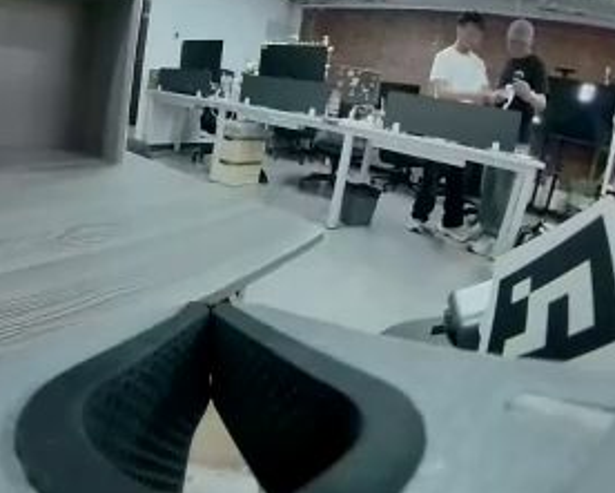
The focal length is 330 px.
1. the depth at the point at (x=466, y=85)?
~2.22 m
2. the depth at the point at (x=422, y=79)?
~4.51 m
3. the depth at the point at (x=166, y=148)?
~3.83 m
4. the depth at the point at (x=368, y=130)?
~2.21 m
